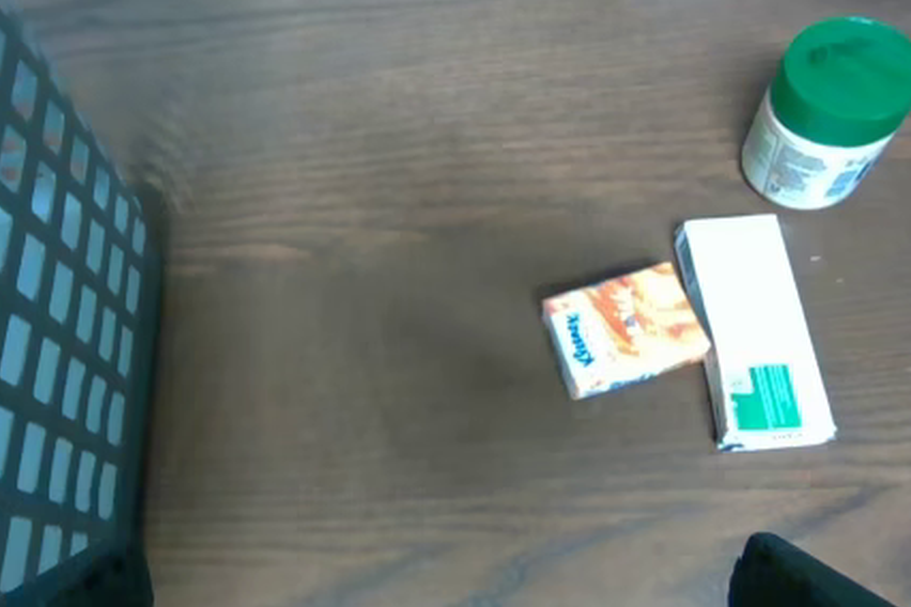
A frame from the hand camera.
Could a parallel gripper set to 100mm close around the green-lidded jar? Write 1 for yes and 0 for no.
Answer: 1
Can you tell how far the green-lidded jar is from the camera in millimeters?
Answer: Around 339mm
